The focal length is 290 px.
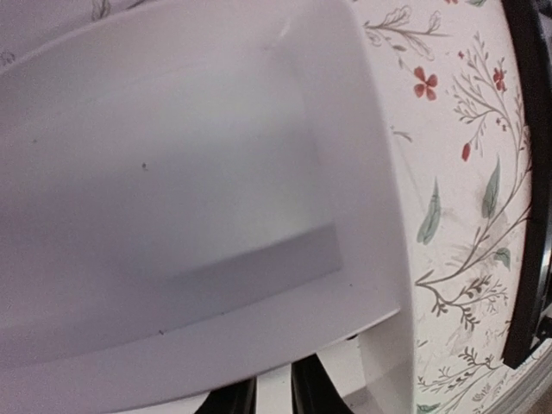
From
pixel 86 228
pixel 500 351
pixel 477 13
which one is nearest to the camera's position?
pixel 86 228

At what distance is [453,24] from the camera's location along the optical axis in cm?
9.8

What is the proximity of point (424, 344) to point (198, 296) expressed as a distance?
0.367 feet

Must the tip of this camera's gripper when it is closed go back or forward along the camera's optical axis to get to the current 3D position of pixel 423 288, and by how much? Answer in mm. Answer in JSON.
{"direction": "forward", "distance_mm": 20}

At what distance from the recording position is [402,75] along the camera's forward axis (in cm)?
9.5

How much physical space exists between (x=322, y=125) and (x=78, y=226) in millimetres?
81

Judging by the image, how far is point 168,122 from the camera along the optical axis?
7.8cm

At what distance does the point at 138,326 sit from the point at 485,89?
0.174 meters

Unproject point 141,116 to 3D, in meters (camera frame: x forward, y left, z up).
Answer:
(0.076, 0.037, 0.025)

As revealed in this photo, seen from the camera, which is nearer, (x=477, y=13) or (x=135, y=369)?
(x=135, y=369)

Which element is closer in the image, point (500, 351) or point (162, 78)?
point (162, 78)

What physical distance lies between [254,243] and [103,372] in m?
0.068

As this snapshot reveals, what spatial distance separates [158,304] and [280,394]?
2.48 inches

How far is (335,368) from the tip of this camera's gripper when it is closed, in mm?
33

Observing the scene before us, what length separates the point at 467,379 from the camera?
144mm

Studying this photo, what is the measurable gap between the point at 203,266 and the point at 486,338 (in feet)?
0.586

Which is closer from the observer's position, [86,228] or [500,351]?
[86,228]

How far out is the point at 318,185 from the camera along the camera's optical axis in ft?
0.302

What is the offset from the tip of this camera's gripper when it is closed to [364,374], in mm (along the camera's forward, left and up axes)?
(18, -40, -25)

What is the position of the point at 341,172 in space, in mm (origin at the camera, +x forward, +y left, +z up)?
(93, -22, 10)

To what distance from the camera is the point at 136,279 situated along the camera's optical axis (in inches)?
3.21

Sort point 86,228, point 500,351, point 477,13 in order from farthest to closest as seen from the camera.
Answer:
1. point 500,351
2. point 477,13
3. point 86,228

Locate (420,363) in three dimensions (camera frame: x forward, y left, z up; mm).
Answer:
(124, -76, -83)

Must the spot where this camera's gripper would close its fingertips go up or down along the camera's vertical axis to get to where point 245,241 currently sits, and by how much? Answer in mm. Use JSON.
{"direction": "up", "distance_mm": 40}

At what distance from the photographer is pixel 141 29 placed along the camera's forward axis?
2.83 inches

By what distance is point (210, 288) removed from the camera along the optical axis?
3.46 inches

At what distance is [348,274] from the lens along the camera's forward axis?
0.099 metres
